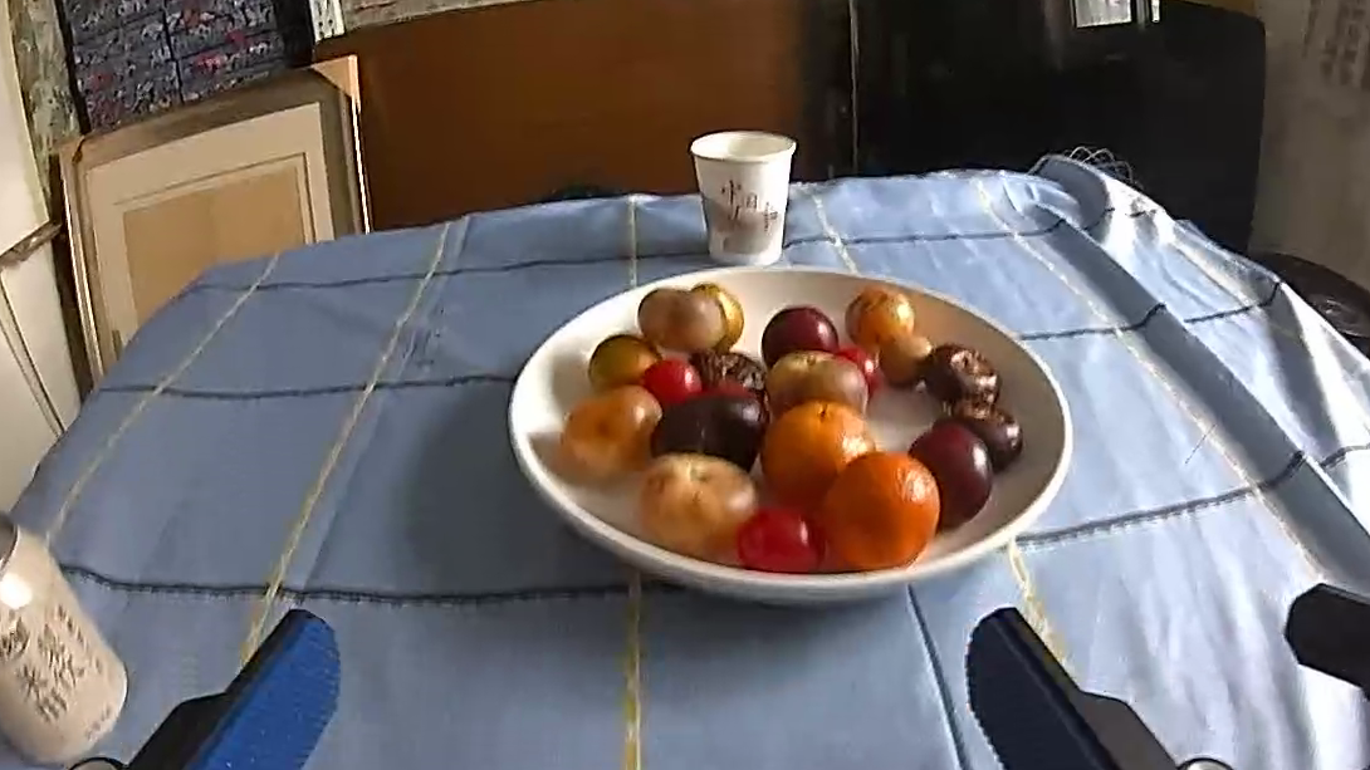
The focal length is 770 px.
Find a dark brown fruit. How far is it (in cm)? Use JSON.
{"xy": [952, 452], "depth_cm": 29.0}
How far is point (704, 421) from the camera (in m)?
0.312
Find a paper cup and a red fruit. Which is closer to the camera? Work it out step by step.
Paper cup: at (742, 168), depth ~ 50.0 cm
Red fruit: at (777, 543), depth ~ 26.5 cm
Compare the depths: 26.5 < 50.0
Answer: red fruit
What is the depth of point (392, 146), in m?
1.259
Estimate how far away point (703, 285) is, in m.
0.414
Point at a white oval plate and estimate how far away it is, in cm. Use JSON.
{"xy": [553, 385], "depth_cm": 37.9}
